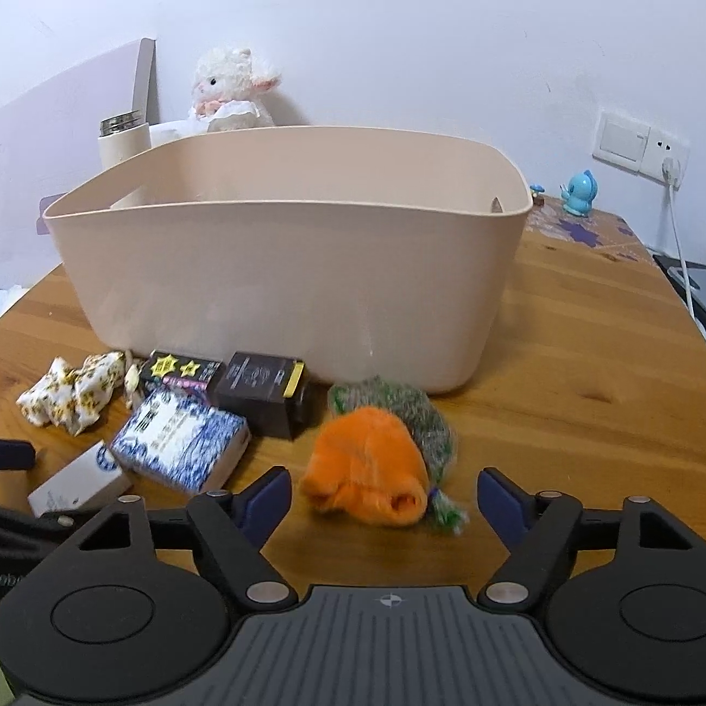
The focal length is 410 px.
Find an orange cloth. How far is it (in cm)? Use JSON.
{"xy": [366, 469], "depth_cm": 16.8}
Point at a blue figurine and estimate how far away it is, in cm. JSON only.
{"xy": [581, 192], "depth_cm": 50.3}
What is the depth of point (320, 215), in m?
0.153
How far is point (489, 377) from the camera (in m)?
0.260
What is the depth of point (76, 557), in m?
0.054
